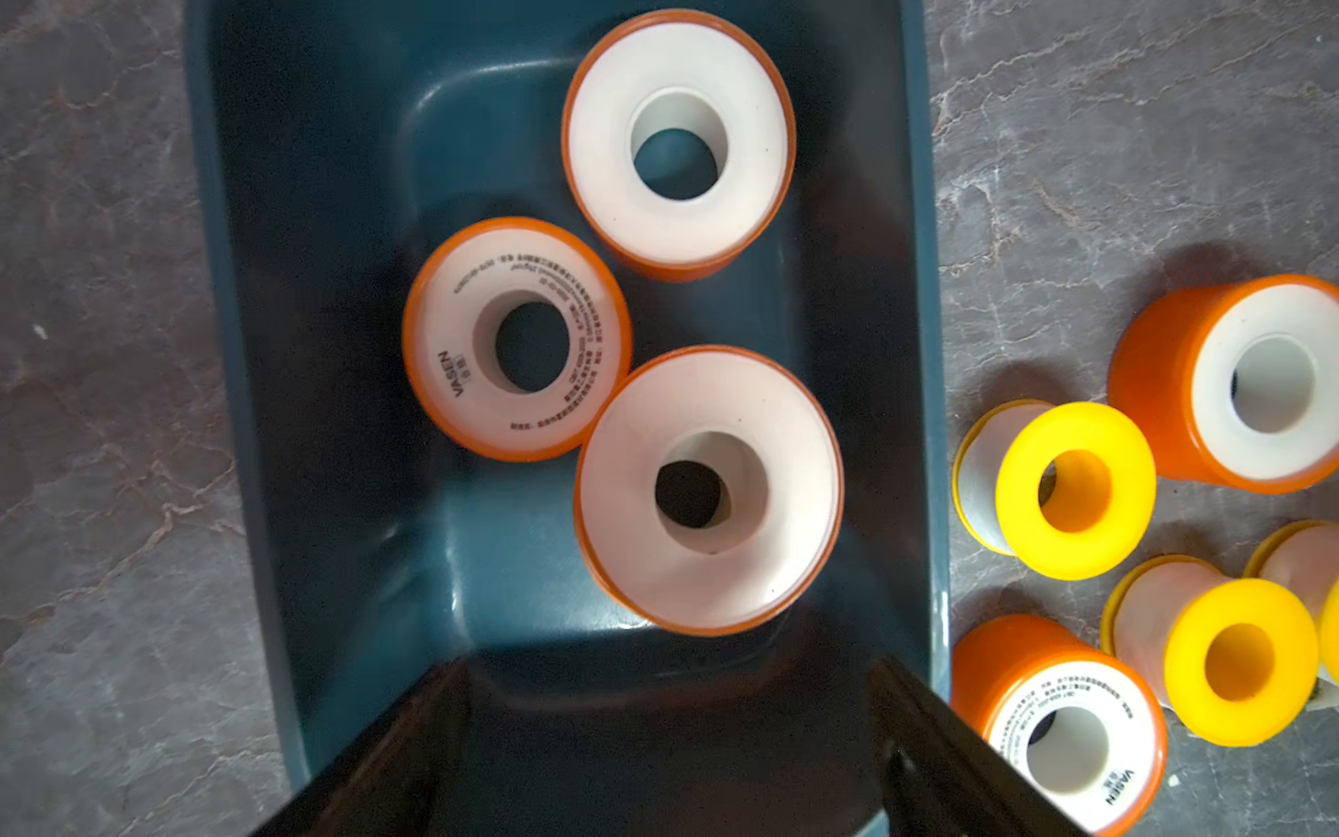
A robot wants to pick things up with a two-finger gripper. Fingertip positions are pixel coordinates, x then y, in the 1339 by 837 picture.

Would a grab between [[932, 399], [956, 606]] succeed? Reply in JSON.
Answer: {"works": false, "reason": "slips"}

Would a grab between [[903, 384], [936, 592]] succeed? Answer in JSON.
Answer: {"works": false, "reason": "misses"}

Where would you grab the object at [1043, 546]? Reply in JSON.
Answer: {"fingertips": [[1006, 588], [1066, 371]]}

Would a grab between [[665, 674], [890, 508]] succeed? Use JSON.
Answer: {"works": false, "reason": "slips"}

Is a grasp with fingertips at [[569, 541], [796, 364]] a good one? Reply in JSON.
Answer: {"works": true}

